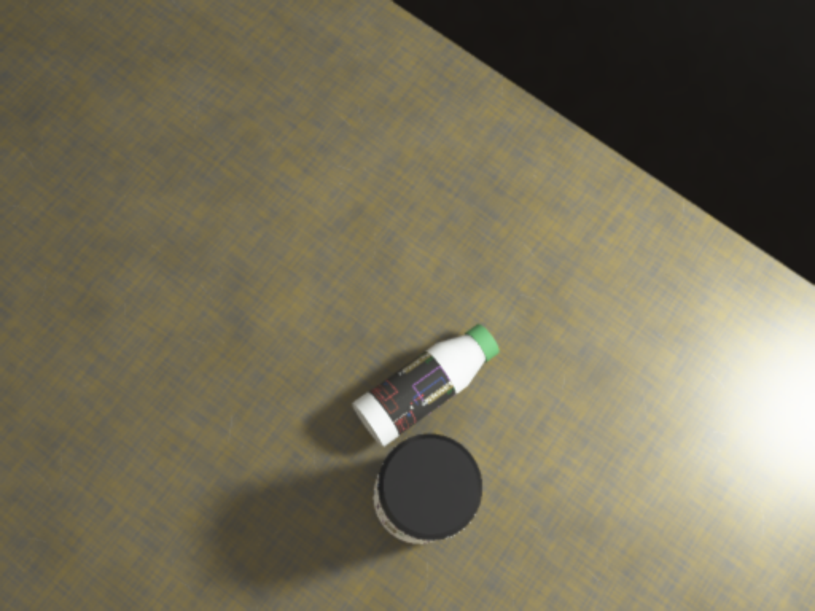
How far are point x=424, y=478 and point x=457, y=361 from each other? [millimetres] 123
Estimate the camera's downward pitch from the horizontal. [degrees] 74
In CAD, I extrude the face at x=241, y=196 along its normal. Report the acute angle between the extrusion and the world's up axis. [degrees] 0
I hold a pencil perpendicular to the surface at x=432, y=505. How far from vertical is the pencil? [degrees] 0
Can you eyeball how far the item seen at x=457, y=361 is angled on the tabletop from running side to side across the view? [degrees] 36
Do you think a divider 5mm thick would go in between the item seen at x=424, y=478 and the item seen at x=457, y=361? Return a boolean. true
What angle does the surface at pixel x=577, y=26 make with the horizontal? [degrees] 90
